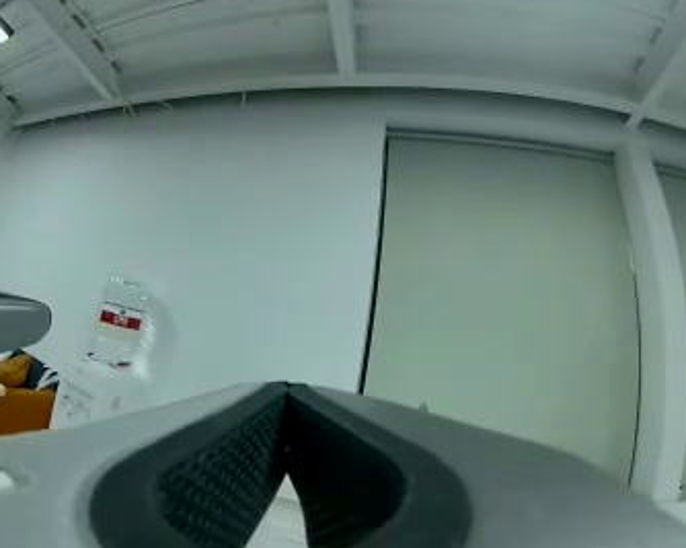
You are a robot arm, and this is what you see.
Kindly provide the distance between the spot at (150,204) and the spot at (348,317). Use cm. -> 135.4 cm
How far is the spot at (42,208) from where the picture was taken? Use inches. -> 67.6 in
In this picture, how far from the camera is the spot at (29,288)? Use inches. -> 60.4 in
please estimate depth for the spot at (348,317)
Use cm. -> 141.8 cm
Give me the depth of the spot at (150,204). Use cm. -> 162.9 cm
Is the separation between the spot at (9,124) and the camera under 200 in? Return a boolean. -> true
